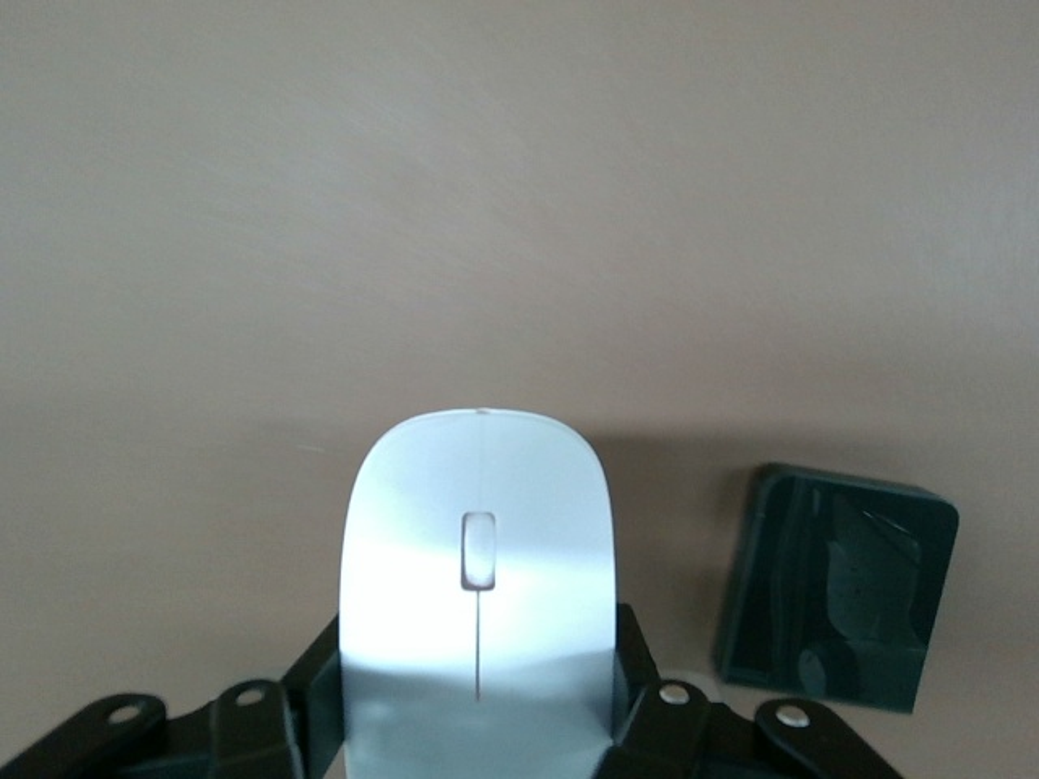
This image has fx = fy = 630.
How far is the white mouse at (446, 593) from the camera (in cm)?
12.7
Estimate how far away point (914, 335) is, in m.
0.233
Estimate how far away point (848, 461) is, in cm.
23.9
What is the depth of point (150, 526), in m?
0.240
